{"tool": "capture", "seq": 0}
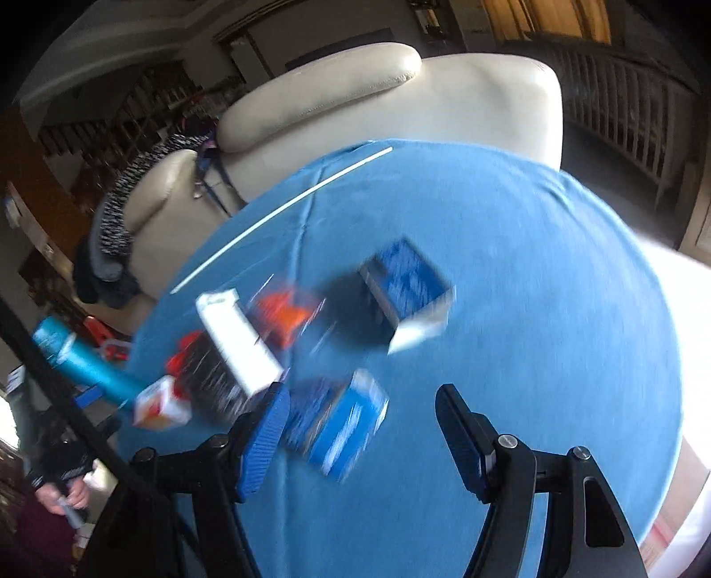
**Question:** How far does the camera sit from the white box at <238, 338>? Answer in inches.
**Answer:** About 9.6 inches

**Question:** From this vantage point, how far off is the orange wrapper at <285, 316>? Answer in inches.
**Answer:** About 10.8 inches

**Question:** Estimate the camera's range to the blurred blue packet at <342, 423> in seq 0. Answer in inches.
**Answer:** About 7.5 inches

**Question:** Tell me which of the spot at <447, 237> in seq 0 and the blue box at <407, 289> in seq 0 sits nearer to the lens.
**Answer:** The blue box at <407, 289> in seq 0

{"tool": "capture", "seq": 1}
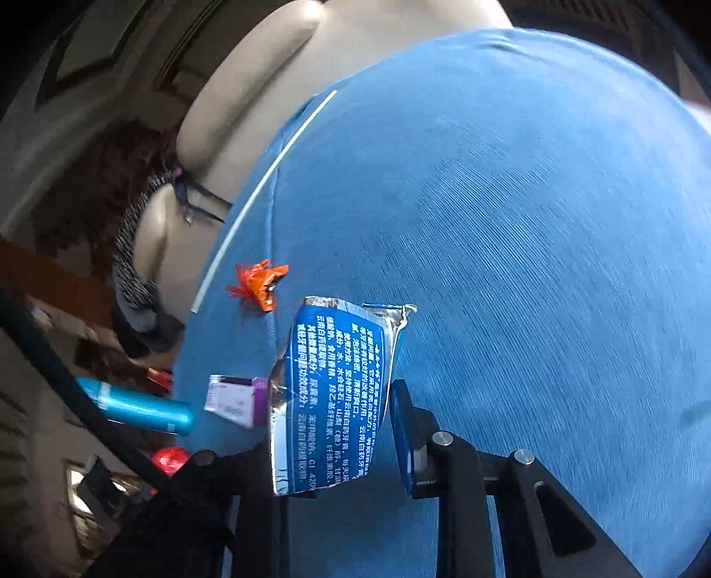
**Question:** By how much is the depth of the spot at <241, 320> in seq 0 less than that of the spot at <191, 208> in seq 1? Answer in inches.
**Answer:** 14.5 inches

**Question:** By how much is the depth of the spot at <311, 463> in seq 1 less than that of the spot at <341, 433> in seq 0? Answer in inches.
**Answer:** 4.4 inches

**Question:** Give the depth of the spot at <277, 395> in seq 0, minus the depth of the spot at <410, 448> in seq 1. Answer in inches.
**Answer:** 1.1 inches

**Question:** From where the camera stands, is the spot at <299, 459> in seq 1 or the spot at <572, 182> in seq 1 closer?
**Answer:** The spot at <299, 459> in seq 1

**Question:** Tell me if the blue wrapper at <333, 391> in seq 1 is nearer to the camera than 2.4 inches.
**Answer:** No

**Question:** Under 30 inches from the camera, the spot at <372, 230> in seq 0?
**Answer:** Yes

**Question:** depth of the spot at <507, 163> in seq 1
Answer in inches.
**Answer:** About 5.1 inches

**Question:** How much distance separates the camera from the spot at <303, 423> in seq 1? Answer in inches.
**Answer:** About 3.0 inches

